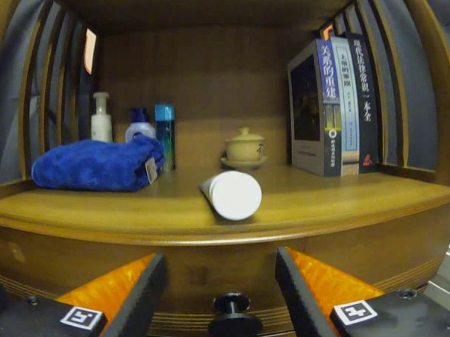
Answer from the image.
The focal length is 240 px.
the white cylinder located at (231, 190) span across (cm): 4
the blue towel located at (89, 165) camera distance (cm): 29
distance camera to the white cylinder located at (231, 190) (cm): 19
